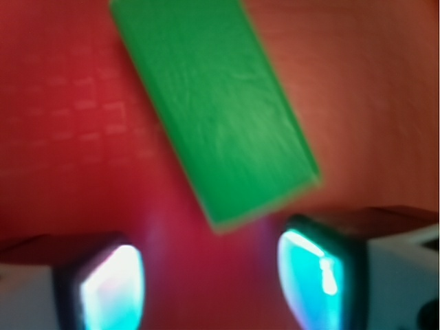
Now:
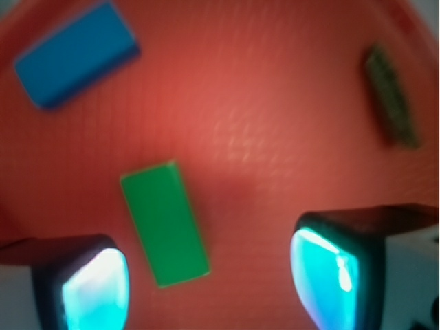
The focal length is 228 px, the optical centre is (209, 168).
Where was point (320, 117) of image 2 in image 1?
out of view
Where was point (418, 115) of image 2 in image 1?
out of view
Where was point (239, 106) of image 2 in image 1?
out of view
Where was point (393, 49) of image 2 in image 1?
out of view
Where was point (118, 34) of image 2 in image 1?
out of view
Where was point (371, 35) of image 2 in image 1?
out of view
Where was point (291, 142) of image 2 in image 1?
out of view
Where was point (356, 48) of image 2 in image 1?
out of view
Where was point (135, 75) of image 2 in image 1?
out of view
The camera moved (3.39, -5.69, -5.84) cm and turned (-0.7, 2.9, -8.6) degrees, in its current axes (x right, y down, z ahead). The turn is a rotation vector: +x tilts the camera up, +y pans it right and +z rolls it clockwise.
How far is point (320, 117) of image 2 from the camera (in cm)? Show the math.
In image 1: out of view, so can't triangulate
Estimated depth ~ 13.5 cm
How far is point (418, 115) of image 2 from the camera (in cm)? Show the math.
In image 1: out of view, so can't triangulate
Estimated depth ~ 13.8 cm
